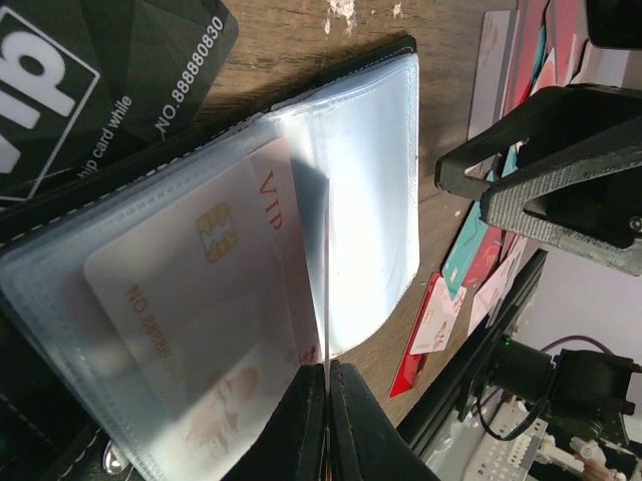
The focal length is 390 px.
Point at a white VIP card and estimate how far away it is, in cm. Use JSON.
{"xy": [439, 310], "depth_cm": 27.6}
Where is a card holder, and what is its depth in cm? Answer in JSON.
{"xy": [348, 129], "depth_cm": 11.3}
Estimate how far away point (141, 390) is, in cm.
7.6
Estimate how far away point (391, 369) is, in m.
0.24
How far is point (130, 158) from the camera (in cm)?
7.5
